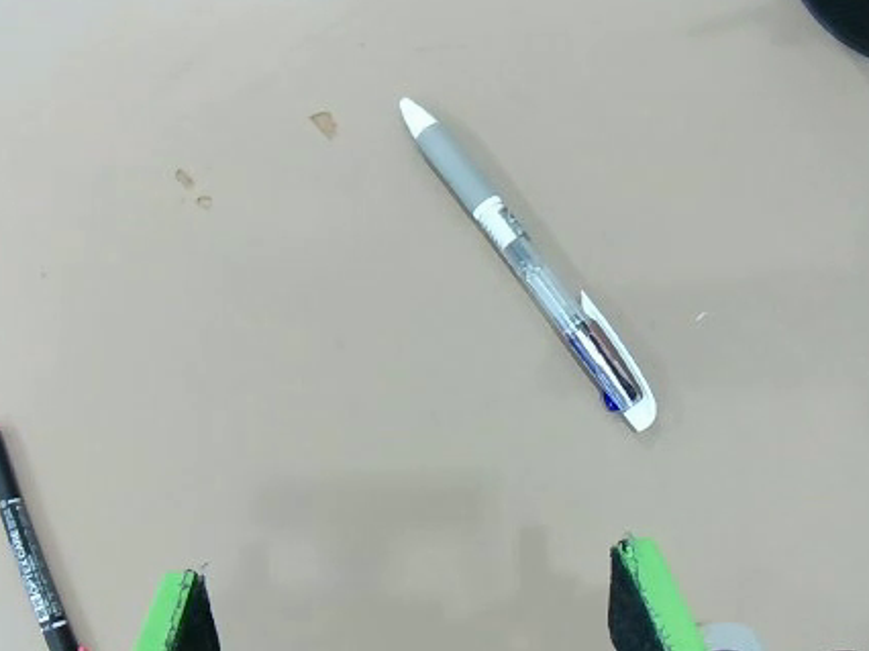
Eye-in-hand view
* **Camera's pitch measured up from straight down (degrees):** 11
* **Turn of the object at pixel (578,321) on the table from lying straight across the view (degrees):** 55
